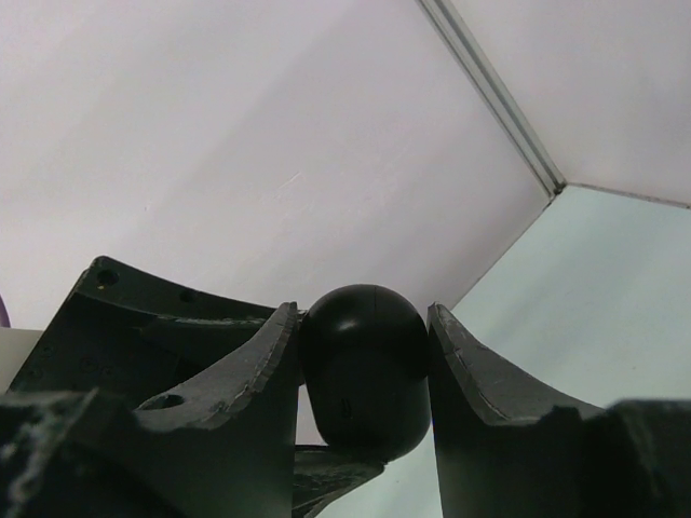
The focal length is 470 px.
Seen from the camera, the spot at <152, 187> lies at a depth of 64.4 cm.
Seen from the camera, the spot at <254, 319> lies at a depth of 18.4 cm.
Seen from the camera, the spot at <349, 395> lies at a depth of 13.7 cm.
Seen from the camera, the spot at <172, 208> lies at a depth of 66.0 cm.
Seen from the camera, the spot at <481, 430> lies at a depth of 6.7 cm.
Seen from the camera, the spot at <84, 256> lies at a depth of 64.5 cm.
